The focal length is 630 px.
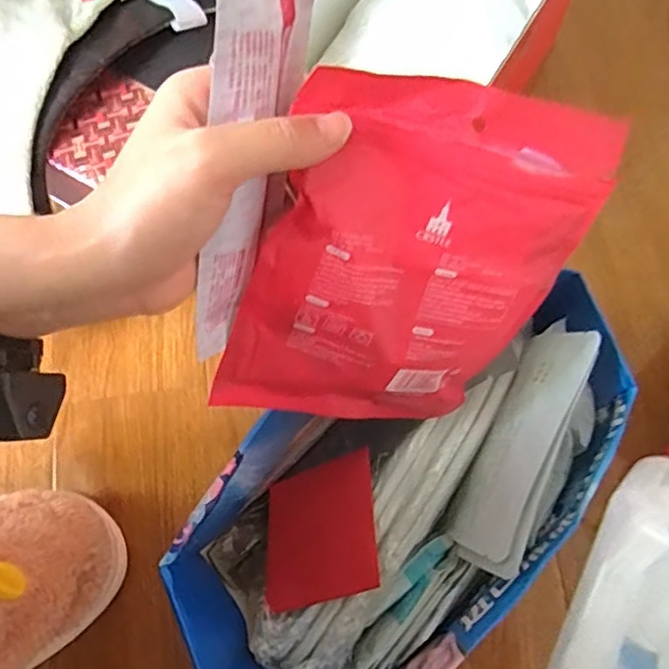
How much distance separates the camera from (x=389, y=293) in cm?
28.6

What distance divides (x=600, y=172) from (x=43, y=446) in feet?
1.508

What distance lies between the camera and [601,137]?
0.264 meters

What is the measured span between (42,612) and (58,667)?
75 mm

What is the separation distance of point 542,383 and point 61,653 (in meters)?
0.402

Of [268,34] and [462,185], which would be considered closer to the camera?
[268,34]

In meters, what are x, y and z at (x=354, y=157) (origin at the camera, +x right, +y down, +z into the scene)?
(0.008, -0.071, 0.251)

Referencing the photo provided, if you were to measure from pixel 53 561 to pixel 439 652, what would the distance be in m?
0.272

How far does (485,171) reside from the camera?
262 millimetres

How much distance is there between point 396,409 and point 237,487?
10.8 centimetres

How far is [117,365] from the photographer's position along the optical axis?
535 millimetres

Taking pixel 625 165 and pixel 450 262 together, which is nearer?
pixel 450 262

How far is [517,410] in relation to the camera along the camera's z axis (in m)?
0.375

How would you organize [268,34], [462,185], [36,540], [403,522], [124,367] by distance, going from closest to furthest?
[268,34] → [462,185] → [403,522] → [36,540] → [124,367]

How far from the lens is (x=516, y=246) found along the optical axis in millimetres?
288

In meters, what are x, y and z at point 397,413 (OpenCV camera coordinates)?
(0.036, 0.045, 0.356)

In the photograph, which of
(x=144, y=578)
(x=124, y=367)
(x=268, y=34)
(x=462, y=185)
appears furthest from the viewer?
(x=124, y=367)

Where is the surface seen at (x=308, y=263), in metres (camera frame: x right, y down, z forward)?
(-0.011, -0.030, 0.267)

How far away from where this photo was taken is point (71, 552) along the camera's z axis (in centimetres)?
44.1

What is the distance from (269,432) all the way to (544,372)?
16.9 cm

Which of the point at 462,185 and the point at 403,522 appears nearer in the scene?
the point at 462,185

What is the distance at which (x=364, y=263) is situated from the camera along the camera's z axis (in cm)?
26.9

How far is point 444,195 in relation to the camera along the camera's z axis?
0.267 metres
